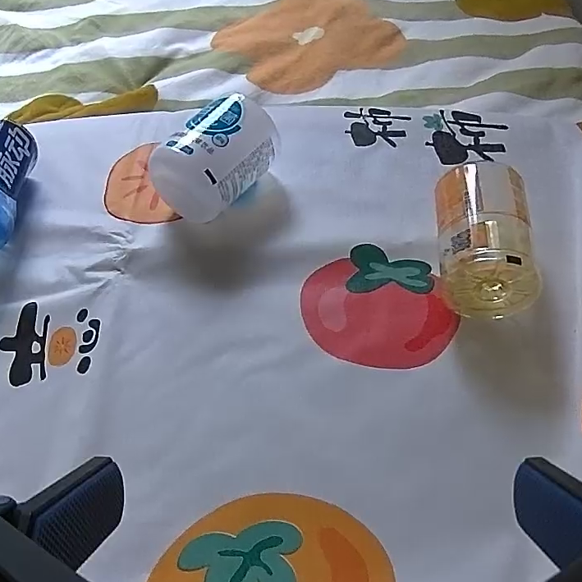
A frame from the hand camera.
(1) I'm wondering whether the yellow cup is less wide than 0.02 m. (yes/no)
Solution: no
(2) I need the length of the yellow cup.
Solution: It's about 0.096 m long.
